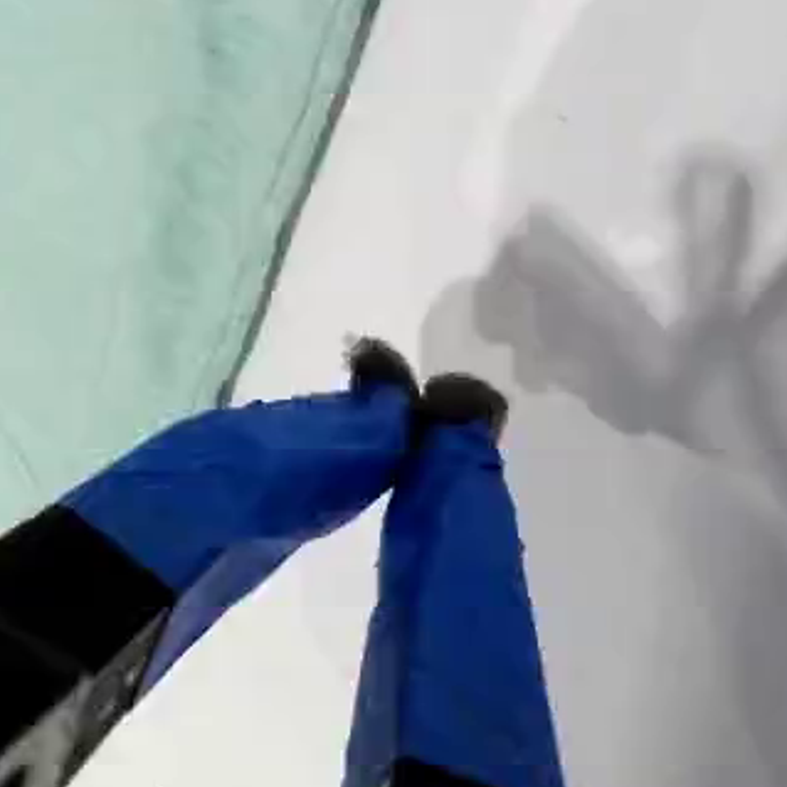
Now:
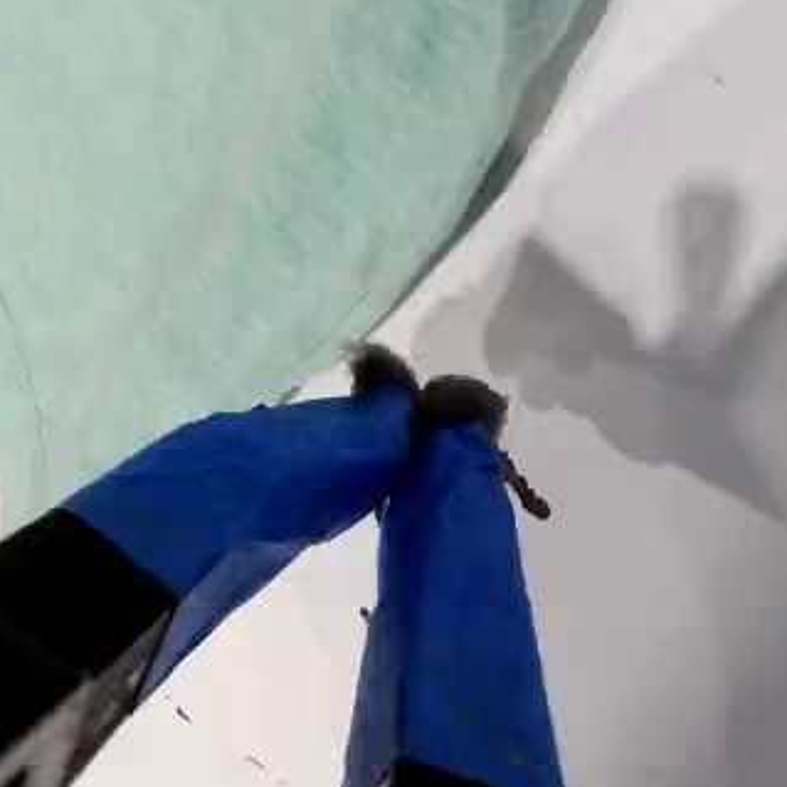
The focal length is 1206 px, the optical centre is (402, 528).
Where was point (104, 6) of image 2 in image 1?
[69, 202]
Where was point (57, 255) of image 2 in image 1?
[70, 428]
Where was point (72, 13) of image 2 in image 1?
[46, 216]
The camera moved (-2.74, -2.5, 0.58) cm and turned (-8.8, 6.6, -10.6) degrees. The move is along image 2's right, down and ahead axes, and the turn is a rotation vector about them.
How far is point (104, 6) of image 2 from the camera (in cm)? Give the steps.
In image 1: (69, 202)
Lens distortion: small
Without the rotation = (69, 202) rotated by (8.8, -6.6, 10.6) degrees = (-20, -100)
Disparity in x = -20 − 104 = -124 px
Pixels from centre = -20 − 402 = -422 px
Depth = (focal length × move right − pixels from centre × move ahead) ÷ disparity = (1206 × (-2.74) − (-422) × 0.58) ÷ (-124) = (-3304.44 − (-244.76)) ÷ (-124) = -3059.68 ÷ (-124) = 24.7 cm
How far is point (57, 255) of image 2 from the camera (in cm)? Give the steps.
In image 1: (70, 428)
Lens distortion: small
Without the rotation = (70, 428) rotated by (8.8, -6.6, 10.6) degrees = (-53, 153)
Disparity in x = -53 − 57 = -110 px
Pixels from centre = -53 − 402 = -455 px
Depth = (focal length × move right − pixels from centre × move ahead) ÷ disparity = (1206 × (-2.74) − (-455) × 0.58) ÷ (-110) = (-3304.44 − (-263.9)) ÷ (-110) = -3040.54 ÷ (-110) = 27.6 cm
